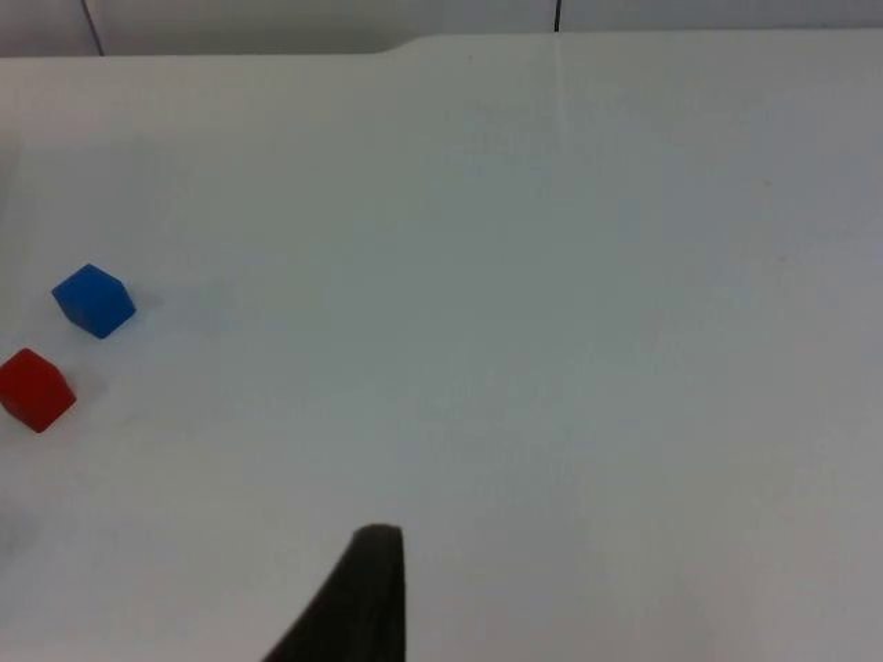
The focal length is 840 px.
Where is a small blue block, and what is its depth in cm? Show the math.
Pixel: (93, 299)
Edges: (75, 274), (115, 328)
Size in the image = sqrt((115 - 75)^2 + (328 - 274)^2) = 67 px
True size ≈ 3.9 cm
Distance from the camera = focal length * true size / size in the image = 840 * 3.9 / 67 = 48.9 cm
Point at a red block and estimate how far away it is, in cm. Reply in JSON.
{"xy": [35, 392], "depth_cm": 46.1}
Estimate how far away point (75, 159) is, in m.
0.629
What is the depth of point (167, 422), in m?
0.473
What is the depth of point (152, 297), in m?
0.537
